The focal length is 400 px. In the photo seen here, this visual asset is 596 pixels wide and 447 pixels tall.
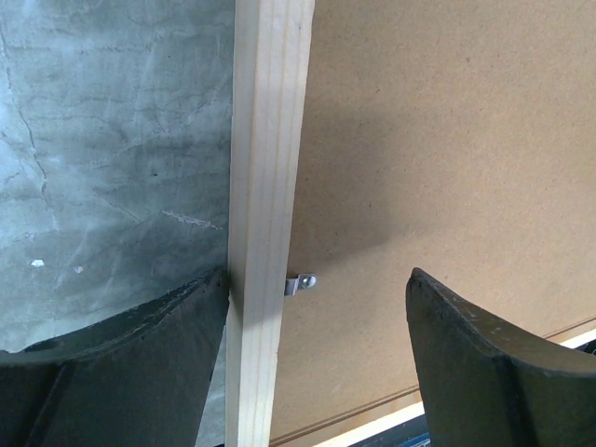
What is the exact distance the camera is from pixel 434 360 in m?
0.10

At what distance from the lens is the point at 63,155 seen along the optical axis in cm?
11.5

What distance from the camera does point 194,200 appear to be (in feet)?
0.45

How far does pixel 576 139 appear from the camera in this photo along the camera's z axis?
19.2cm

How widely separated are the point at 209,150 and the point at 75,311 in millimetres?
69

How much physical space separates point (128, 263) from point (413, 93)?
114 millimetres

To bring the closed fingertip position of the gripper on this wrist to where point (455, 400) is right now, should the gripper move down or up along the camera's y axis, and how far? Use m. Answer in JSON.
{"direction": "down", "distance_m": 0.021}

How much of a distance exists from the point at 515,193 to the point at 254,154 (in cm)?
14.2

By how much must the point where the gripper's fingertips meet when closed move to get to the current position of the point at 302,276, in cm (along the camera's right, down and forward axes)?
(-0.5, 0.3, 1.3)

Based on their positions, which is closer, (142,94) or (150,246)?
(142,94)

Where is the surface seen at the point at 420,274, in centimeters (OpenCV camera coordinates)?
(4.1, 1.7, 13.1)

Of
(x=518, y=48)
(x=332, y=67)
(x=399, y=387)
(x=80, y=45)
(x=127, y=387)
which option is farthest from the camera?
(x=399, y=387)

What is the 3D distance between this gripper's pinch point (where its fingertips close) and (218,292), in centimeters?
3.5

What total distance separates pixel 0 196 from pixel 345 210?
10.7 cm

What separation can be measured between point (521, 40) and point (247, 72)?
0.11 m

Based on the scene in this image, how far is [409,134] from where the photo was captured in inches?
5.90

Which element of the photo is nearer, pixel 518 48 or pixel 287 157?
pixel 287 157

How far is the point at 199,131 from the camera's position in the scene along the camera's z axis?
126 millimetres

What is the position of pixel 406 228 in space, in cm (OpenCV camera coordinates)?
(4.8, 0.2, 17.4)

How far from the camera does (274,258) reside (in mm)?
139

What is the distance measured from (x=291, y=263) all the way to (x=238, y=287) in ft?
0.08

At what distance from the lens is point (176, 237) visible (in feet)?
0.46

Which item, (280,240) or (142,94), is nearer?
(142,94)

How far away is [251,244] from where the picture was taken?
132 millimetres

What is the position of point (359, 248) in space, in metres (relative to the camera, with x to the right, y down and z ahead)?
(0.026, 0.010, 0.168)

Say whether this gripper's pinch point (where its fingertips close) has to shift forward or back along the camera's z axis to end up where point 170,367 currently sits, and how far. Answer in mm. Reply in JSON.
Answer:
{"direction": "back", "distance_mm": 49}

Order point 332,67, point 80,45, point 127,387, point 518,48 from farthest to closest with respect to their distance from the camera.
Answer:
point 518,48
point 332,67
point 80,45
point 127,387
